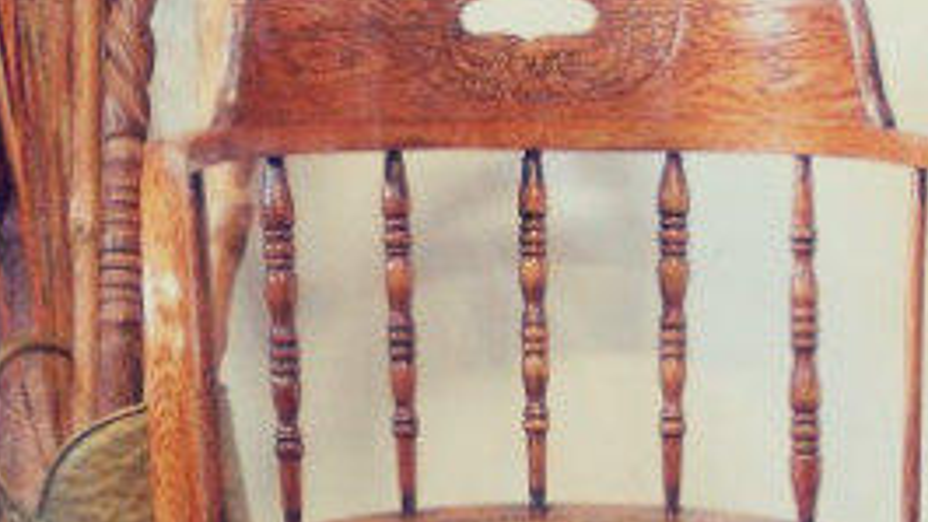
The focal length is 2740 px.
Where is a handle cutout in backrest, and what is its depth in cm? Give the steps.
Location: (530, 15)
Opposite edges: (460, 15), (597, 12)
Span in the image = √((597 − 460)² + (15 − 12)²) = 137 px
Real span ≈ 9.4 cm
Distance from the camera = focal length × real span ÷ span in the image = 2740 × 9.4 ÷ 137 = 188.0 cm
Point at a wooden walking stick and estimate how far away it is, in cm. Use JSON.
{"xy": [131, 99], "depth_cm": 182.4}
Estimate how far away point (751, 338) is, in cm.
191.2
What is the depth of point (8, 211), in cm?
196.8
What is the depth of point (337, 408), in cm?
198.5
